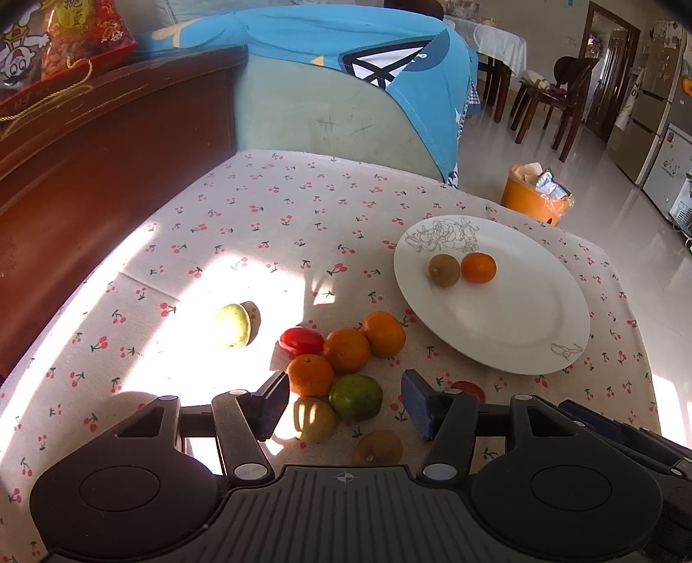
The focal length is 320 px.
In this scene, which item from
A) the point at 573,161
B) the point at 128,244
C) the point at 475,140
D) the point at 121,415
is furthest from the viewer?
the point at 573,161

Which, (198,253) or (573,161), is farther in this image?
(573,161)

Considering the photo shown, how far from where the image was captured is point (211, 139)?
1.253 feet

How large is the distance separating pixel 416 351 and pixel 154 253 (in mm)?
260

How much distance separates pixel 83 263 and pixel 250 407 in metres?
0.282

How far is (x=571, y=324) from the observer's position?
0.831 feet

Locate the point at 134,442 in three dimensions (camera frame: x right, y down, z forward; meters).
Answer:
(-0.053, 0.035, 0.062)

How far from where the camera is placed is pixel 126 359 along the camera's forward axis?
20.4 cm

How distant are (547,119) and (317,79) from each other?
3123mm

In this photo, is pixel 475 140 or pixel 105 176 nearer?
pixel 105 176

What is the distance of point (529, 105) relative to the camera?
62.83 inches

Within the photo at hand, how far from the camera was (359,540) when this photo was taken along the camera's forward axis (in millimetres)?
44

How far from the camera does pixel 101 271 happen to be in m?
0.254

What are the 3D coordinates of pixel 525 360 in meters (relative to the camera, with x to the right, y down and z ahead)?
(0.139, 0.047, 0.223)

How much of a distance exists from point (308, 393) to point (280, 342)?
0.150 ft

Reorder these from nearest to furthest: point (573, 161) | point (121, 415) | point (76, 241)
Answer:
point (121, 415) < point (76, 241) < point (573, 161)

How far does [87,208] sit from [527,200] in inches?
34.28

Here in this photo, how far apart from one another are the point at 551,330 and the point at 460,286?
0.097 m

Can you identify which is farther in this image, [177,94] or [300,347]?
[177,94]

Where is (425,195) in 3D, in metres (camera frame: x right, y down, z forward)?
(0.100, -0.135, 0.394)

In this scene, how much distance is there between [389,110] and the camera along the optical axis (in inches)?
14.02

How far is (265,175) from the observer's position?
396 millimetres

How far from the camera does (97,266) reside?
10.36 inches
